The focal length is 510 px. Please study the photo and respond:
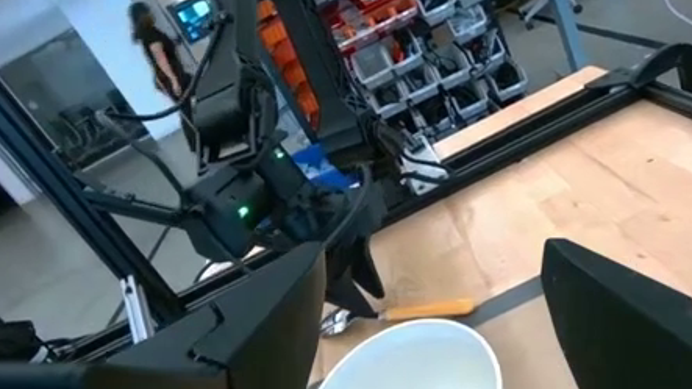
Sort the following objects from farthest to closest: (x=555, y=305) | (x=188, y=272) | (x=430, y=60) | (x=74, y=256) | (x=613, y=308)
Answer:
(x=74, y=256) > (x=188, y=272) > (x=430, y=60) > (x=555, y=305) > (x=613, y=308)

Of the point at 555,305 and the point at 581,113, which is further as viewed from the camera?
the point at 581,113

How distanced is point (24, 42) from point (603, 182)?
5.756 metres

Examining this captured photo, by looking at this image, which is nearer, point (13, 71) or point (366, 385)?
point (366, 385)

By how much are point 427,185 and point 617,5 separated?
349.5 cm

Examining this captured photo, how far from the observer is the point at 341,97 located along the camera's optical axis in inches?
24.54

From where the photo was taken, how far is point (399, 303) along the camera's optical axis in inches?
21.82

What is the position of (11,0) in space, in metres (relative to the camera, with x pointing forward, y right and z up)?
(4.860, -3.111, 1.813)

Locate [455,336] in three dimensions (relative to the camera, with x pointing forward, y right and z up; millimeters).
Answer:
(381, 83, -107)

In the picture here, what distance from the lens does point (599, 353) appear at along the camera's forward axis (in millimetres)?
81

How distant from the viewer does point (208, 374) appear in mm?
57

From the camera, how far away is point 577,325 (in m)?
0.088

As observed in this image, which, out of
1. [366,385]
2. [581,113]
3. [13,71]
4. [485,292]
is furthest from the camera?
[13,71]

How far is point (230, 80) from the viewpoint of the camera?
47.0 cm

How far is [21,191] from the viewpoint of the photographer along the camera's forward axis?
203.85 inches

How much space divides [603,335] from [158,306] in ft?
2.416

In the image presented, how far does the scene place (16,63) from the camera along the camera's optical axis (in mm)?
5050

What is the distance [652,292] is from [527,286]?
0.429 metres

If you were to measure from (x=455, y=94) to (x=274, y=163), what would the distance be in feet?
6.403

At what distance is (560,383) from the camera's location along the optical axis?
0.379 meters

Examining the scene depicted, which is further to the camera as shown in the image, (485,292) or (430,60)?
(430,60)

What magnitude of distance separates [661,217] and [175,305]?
0.630 m

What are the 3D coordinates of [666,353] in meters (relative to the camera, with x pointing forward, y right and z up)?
(0.064, 0.042, -0.021)
